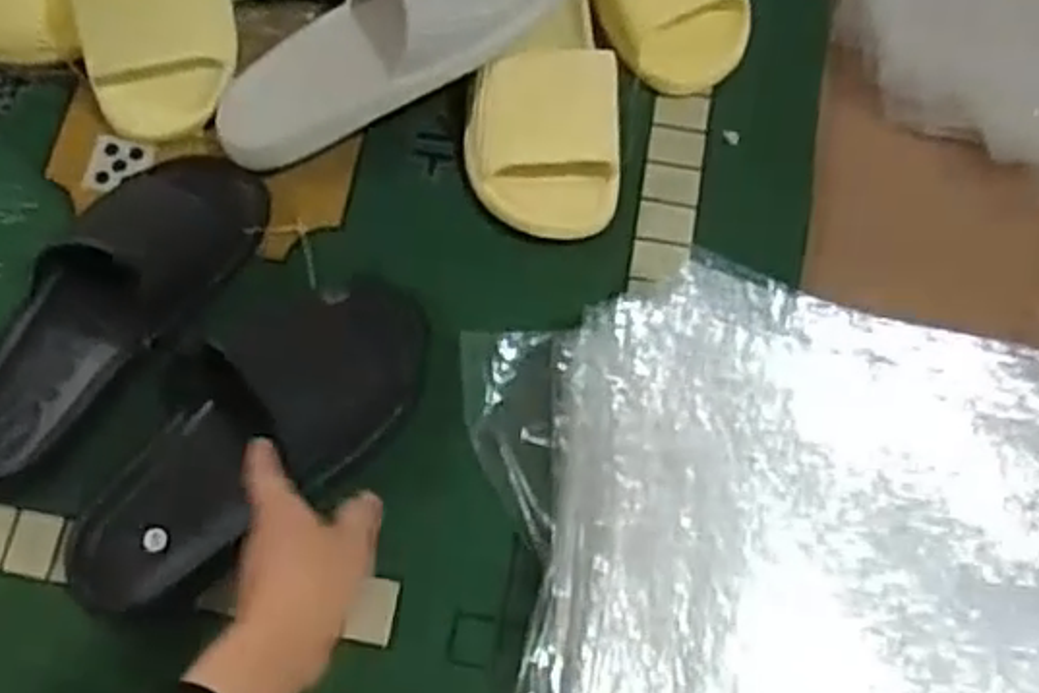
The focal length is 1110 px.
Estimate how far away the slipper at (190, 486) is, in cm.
67.3
